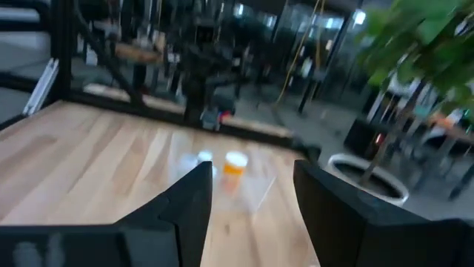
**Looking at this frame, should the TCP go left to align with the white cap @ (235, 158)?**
yes

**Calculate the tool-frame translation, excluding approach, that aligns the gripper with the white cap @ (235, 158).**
left by 12 millimetres / down by 158 millimetres

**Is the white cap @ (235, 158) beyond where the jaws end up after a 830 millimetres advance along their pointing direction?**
no

